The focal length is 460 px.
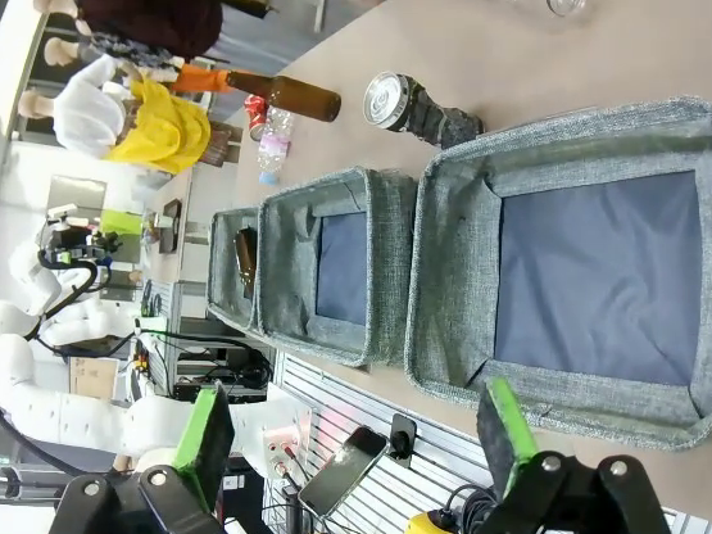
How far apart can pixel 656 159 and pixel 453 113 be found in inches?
8.55

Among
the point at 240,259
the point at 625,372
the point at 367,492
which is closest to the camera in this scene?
the point at 625,372

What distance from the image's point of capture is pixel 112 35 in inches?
62.75

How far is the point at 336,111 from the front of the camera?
751 mm

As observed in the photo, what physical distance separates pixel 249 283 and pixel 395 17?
0.562 m

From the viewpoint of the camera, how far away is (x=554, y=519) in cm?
8.9

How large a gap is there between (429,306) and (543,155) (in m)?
0.174

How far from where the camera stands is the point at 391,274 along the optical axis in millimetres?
494

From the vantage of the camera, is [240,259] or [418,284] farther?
[240,259]

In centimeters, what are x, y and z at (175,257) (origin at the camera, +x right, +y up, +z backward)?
(-94.5, 5.3, -232.1)

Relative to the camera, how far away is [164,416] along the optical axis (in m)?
0.844

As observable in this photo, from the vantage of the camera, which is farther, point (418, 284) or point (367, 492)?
point (367, 492)

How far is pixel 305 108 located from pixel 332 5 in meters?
1.790

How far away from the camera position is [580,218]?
370mm

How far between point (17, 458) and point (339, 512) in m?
5.125

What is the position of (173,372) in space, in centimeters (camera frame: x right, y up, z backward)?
(-96.3, -55.9, -230.4)

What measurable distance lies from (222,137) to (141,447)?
2020 millimetres

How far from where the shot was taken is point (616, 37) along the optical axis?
34.6 cm

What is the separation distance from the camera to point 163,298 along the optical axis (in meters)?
2.417

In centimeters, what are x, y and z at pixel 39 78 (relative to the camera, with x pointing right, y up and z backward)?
(-364.9, 220.9, -422.9)

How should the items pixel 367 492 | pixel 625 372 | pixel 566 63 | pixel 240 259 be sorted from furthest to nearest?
pixel 240 259 → pixel 367 492 → pixel 566 63 → pixel 625 372

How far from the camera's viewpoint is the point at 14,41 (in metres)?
3.668

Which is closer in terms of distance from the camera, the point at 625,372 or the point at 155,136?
the point at 625,372
